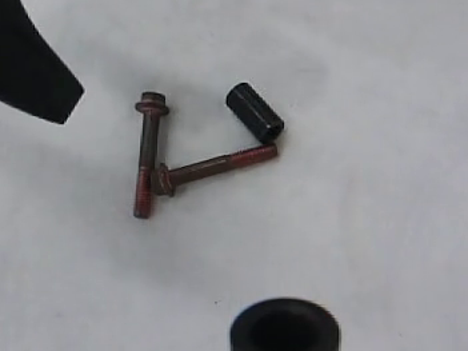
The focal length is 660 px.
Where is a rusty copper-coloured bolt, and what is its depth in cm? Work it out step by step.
Position in the image: (167, 179)
Endpoints: (153, 182), (263, 162)
Size in the image = sqrt((263 - 153)^2 + (182 - 162)^2) = 112 px
Actual size: about 6.4 cm
Distance from the camera = focal length * actual size / size in the image = 660 * 6.4 / 112 = 37.7 cm
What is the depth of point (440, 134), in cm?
36.5
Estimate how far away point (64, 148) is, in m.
0.410
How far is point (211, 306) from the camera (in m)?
0.369
